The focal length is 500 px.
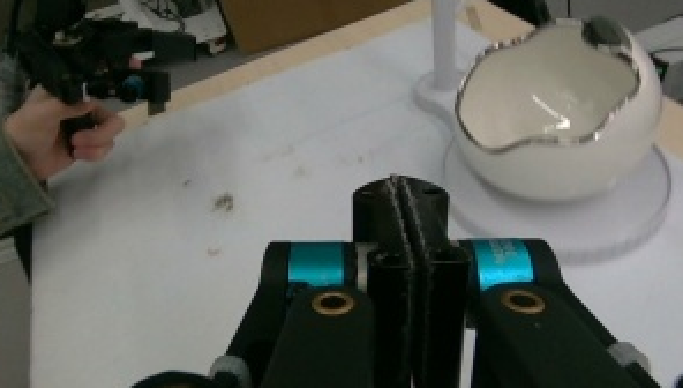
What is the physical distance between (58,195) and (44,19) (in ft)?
0.581

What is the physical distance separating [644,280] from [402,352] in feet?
0.999

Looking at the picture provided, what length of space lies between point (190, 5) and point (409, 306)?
2.240m

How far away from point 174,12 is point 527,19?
56.92 inches

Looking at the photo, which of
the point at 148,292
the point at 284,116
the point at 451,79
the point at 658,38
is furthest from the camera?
the point at 658,38

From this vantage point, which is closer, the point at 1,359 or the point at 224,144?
the point at 224,144

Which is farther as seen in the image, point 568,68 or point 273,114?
point 273,114

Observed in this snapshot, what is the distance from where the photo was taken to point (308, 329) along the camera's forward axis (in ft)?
0.212

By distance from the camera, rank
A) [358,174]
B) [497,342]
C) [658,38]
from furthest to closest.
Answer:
[658,38], [358,174], [497,342]

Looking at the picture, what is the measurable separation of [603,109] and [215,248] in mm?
307

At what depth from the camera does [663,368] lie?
281 mm

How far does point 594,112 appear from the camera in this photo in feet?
1.183

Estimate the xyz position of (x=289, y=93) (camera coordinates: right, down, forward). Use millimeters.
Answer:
(-57, -110, 553)

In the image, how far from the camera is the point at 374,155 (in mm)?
456

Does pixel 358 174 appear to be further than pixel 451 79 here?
No

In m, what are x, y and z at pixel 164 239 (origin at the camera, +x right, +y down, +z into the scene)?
(-0.149, 0.038, 0.424)

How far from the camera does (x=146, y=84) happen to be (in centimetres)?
37.3

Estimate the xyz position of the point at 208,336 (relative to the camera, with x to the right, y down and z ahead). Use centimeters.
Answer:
(-9.2, 9.9, 34.7)

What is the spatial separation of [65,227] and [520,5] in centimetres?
133.1

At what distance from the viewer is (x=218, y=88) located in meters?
0.619

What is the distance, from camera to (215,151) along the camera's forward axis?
19.71 inches

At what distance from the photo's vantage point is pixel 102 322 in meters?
0.371

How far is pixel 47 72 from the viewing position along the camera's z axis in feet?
1.222
